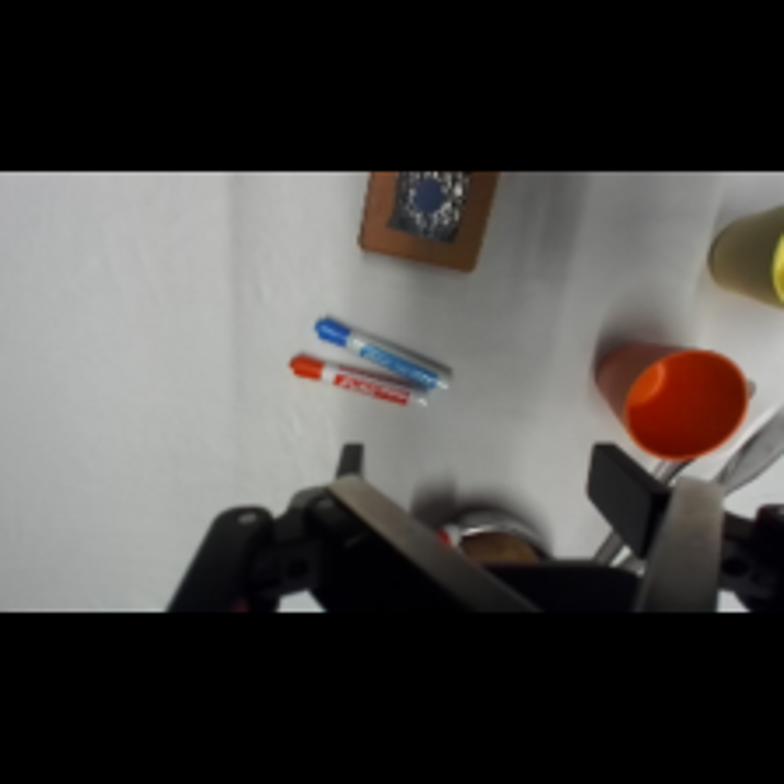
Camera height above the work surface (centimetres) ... 36.9
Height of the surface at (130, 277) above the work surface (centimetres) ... 0.0
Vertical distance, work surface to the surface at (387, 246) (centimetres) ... 3.3
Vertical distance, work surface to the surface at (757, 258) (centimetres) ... 6.3
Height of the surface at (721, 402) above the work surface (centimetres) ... 6.0
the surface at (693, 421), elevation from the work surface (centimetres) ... 4.7
